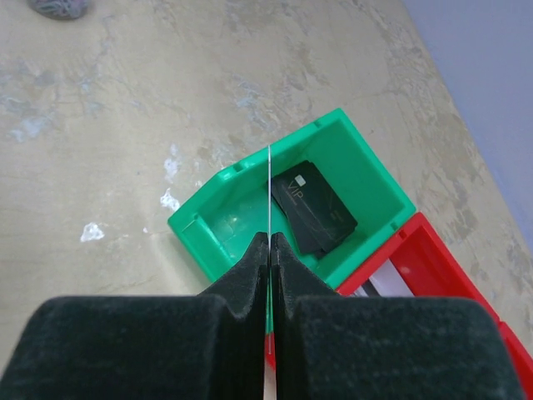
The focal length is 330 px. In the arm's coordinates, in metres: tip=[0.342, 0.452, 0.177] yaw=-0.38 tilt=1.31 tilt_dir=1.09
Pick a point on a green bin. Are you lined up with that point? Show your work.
Green bin: at (217, 222)
Spot straight below the gripper: (207, 288)
Gap right in the picture: about 0.004 m
Gap up in the picture: about 0.061 m
Picture right, in the arm's axes = (cos(yaw), sin(yaw)) = (cos(-0.38), sin(-0.38)) = (0.929, -0.371)
Picture up, in the arm's axes = (-sin(yaw), cos(yaw)) = (0.371, 0.929)
Move = gap right * picture right + gap up * picture up = 0.004 * (0.929, -0.371) + 0.061 * (0.371, 0.929) = (0.026, 0.055) m
Target = tip + move = (0.342, 0.452) + (0.026, 0.055) = (0.368, 0.507) m
Length of the move = sqrt(0.026^2 + 0.055^2) = 0.061 m
Lined up (within 0.02 m)? 0.061 >= 0.02, so no
